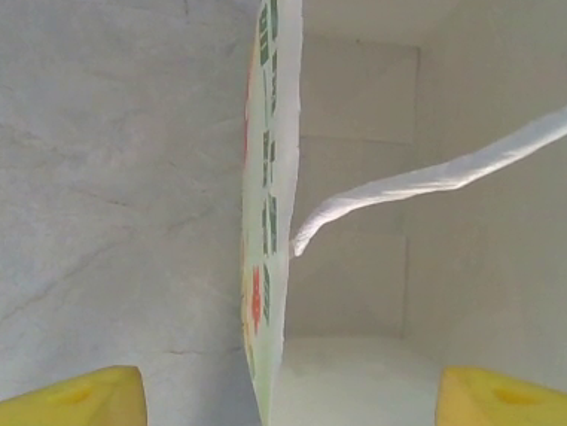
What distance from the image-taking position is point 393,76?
40.9 cm

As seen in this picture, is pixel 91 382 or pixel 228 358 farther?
pixel 228 358

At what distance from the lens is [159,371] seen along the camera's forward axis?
0.39 metres

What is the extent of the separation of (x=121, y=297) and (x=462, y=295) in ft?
0.70

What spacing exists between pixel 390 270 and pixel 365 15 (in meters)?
0.17

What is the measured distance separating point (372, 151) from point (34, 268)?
238 mm

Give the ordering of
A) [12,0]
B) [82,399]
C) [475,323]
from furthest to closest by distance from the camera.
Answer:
[12,0] > [475,323] > [82,399]

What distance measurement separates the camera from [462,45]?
33.2 centimetres

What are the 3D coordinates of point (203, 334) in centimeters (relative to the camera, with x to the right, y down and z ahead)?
(-5.3, 7.9, 38.9)

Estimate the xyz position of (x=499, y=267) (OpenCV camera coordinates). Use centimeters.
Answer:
(10.5, 2.6, 28.5)

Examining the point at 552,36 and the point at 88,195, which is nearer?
the point at 552,36

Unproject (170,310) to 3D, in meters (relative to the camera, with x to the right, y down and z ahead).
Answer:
(-0.074, 0.063, 0.387)

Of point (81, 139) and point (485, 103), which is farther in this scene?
point (81, 139)

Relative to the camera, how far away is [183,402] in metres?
0.39

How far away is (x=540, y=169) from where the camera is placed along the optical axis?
254 millimetres

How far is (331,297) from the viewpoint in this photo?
399 millimetres

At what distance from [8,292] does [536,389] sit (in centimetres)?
36.4

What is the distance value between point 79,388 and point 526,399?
61mm

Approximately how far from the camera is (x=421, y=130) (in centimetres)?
40.1

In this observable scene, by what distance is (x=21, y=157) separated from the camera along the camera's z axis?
1.248 ft

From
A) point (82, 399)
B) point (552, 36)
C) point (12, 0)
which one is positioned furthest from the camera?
point (12, 0)

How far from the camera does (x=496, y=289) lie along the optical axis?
287mm

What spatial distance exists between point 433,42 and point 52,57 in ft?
0.83
